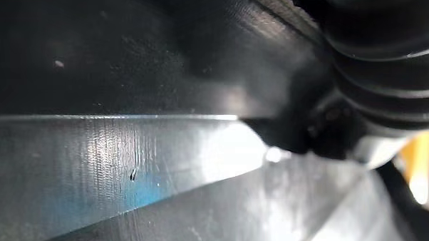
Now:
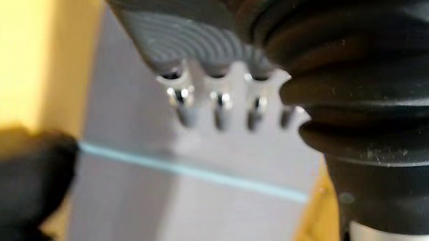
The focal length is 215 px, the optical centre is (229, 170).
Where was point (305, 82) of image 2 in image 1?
on the gripper
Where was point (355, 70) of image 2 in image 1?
on the gripper
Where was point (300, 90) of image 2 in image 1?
on the gripper
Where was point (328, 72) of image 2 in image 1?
on the gripper
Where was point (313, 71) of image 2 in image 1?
on the gripper
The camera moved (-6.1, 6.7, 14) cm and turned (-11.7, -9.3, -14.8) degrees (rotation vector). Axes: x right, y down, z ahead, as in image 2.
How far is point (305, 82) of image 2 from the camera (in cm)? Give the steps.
In image 1: it moves with the camera, so can't triangulate
Depth by eye ~ 6.6 cm
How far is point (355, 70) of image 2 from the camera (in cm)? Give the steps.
In image 1: it moves with the camera, so can't triangulate
Depth by eye ~ 5.4 cm
